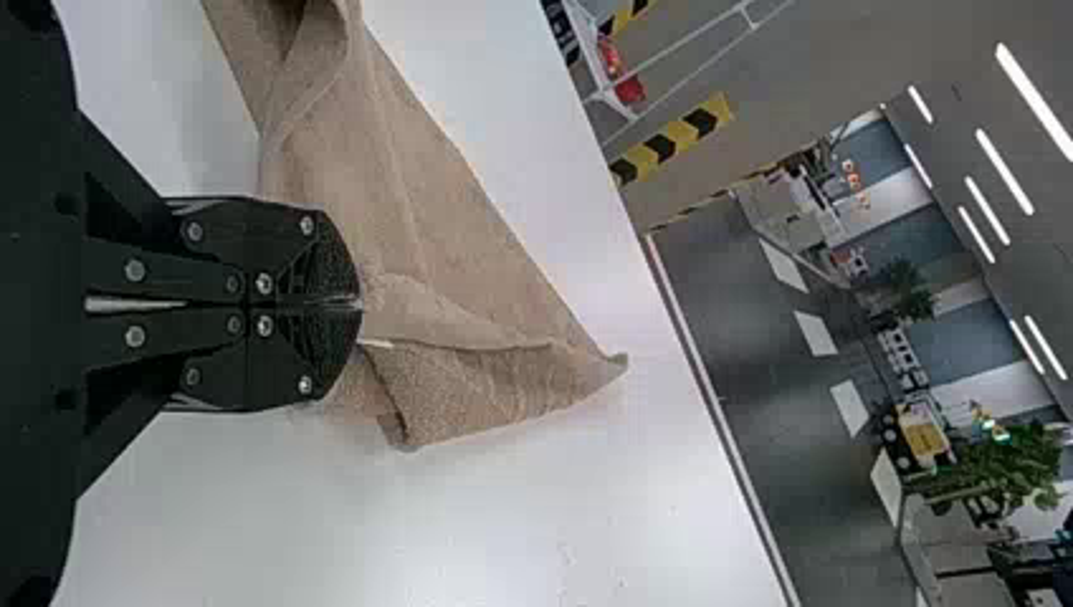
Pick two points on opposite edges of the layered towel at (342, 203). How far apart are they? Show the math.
Physical size ≈ 27.9 cm
Edge pixels: (218, 37), (507, 424)
Size in pixels = √((507 − 218)² + (424 − 37)²) = 483 px
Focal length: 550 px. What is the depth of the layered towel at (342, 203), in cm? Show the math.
Depth = focal length × physical size / size in pixels = 550 × 27.9 / 483 = 31.8 cm
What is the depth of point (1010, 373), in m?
11.977
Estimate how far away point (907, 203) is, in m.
12.131
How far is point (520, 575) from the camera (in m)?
0.303
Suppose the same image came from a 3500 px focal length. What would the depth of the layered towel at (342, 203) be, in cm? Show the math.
Depth = focal length × physical size / size in pixels = 3500 × 27.9 / 483 = 202.2 cm
